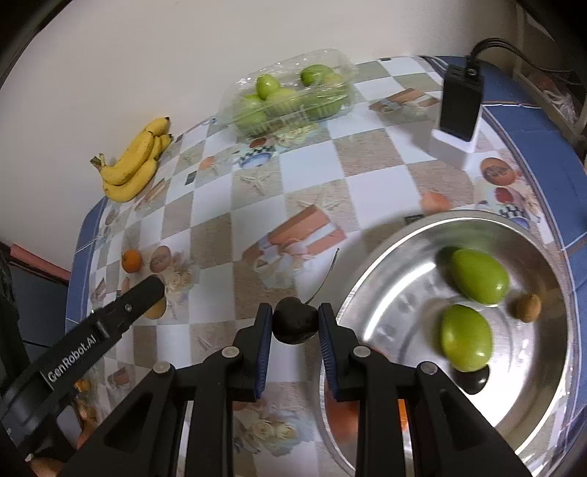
**Could you tell me how far apart the spot at (342, 159) and the spot at (389, 208) really are?
A. 0.14m B. 0.08m**
B.

**how far the spot at (196, 192) from the spot at (333, 258)
A. 0.73m B. 0.40m C. 1.33m D. 0.22m**
D.

**Estimate the true distance between the spot at (299, 327) and the spot at (352, 250).
A. 0.07m B. 0.10m**
B.

**Depth estimate for the spot at (196, 192), please.
A. 0.29m B. 1.26m C. 2.61m D. 0.61m**
A.

**the spot at (333, 258) further than 0.1m from cam
A. Yes B. No**
A.

**Out of the spot at (342, 159) and the spot at (389, 208), which is closer in?
A. the spot at (389, 208) B. the spot at (342, 159)**
A.

**i need the depth for the spot at (231, 305)
A. 0.41m B. 0.22m C. 0.06m D. 0.11m**
B.

**The spot at (352, 250) and the spot at (299, 327): which is further from the camera?
A. the spot at (299, 327) B. the spot at (352, 250)**
B.

